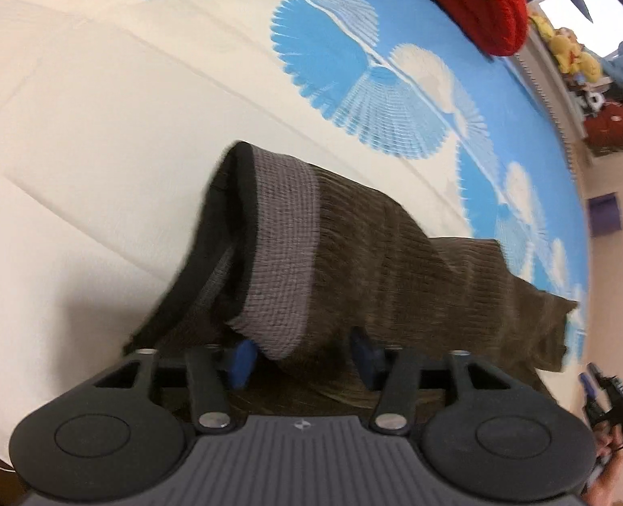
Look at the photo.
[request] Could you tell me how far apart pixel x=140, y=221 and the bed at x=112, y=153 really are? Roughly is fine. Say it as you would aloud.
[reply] fifty-one millimetres
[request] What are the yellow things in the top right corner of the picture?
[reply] They look like stuffed toys.
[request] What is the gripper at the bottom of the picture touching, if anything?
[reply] It's unclear; brown fabric is right by its fingers.
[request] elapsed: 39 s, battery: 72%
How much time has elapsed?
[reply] 39 seconds
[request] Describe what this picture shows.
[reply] A dark gripper is close to a brown ribbed garment with a greyish band, lying on a white and blue patterned sheet, with something red and some soft toys near the top right.
